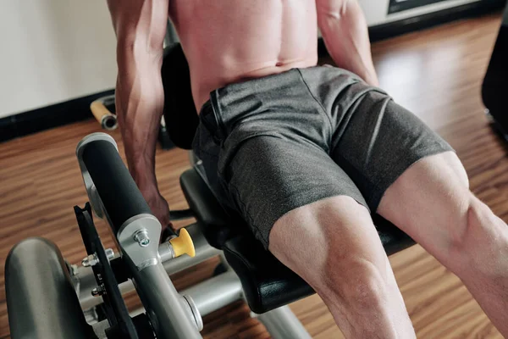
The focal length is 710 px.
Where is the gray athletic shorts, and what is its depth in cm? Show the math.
Location: (305, 142)
Edge pixels: (196, 152), (437, 135)
Apparent size = sqrt((437 - 196)**2 + (152 - 135)**2) = 242 px
Real size ~ 47.3 cm
Distance = focal length * real size / apparent size = 710 * 47.3 / 242 = 138.8 cm
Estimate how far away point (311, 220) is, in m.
1.210
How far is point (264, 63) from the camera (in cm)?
148.3
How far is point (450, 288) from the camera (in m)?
1.804
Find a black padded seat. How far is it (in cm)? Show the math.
Location: (251, 252)
Edge pixels: (189, 205), (405, 247)
Apparent size = sqrt((405 - 189)**2 + (247 - 205)**2) = 220 px
Real size ~ 40.6 cm
Distance = focal length * real size / apparent size = 710 * 40.6 / 220 = 131.0 cm
